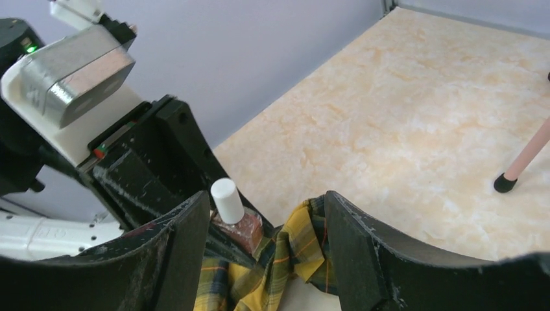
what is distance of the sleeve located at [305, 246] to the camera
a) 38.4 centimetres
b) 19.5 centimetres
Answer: a
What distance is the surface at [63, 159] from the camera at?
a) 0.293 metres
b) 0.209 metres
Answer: b
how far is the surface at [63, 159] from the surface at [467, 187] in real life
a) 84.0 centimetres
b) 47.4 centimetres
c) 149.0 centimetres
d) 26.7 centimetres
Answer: b
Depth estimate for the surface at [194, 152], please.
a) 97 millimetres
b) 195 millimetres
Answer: b
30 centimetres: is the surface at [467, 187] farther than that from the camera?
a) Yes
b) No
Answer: a
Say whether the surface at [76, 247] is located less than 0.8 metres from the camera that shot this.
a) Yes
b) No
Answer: a
